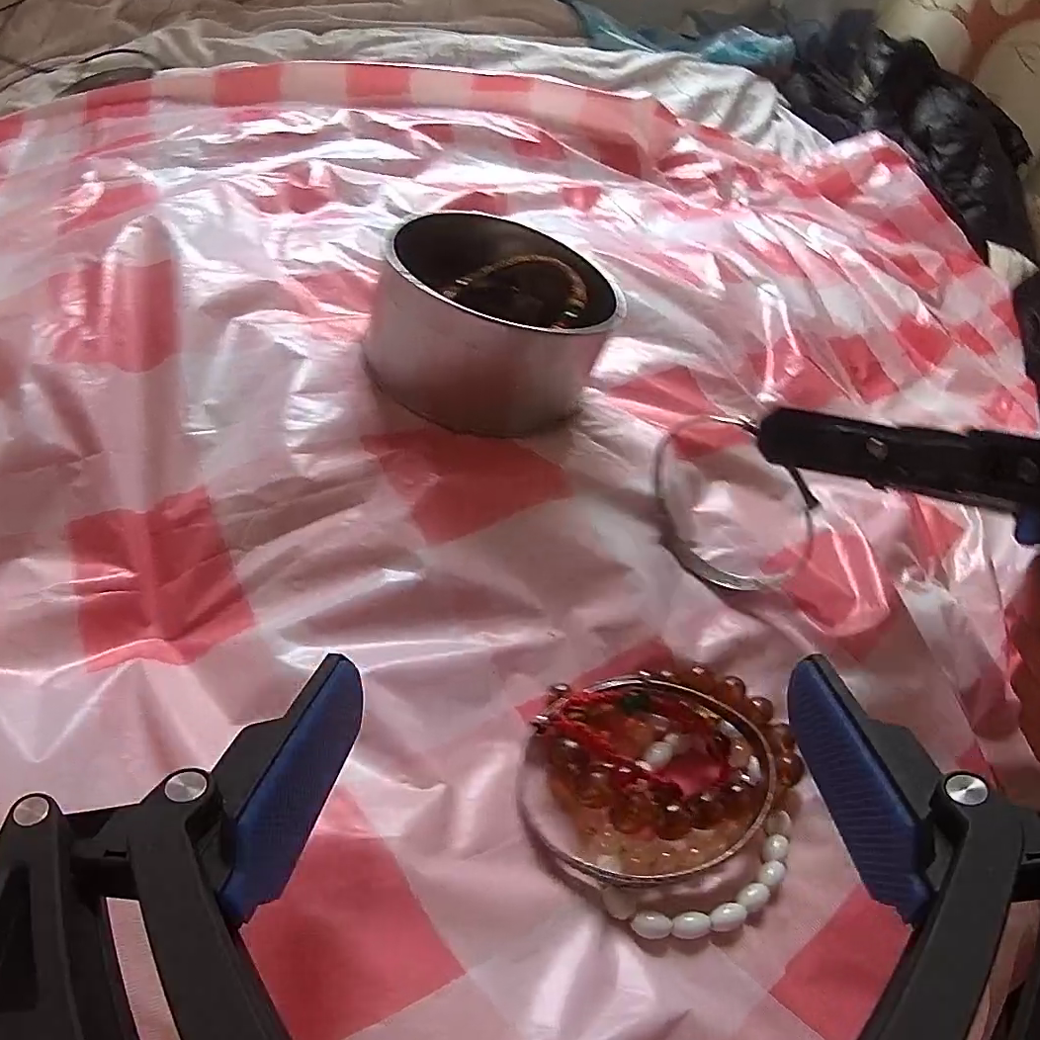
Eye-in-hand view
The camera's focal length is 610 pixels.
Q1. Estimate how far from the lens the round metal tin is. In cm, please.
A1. 19.6cm

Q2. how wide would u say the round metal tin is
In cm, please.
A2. 8.8cm

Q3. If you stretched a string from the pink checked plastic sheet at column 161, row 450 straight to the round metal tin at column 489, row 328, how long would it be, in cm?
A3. 11.8cm

